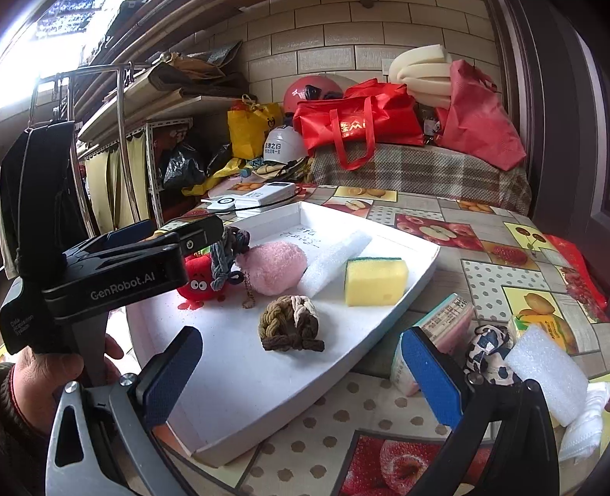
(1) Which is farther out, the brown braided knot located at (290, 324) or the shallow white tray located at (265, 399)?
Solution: The brown braided knot
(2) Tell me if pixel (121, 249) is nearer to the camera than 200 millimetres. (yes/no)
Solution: Yes
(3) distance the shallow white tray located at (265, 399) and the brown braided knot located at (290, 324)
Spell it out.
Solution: Sixty-eight millimetres
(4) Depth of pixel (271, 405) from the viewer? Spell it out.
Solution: One hundred thirty-eight millimetres
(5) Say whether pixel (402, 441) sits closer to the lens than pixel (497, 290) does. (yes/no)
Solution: Yes
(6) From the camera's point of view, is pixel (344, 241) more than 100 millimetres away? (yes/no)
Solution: Yes
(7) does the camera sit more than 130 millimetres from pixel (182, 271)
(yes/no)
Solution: No
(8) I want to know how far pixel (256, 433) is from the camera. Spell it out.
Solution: One hundred millimetres
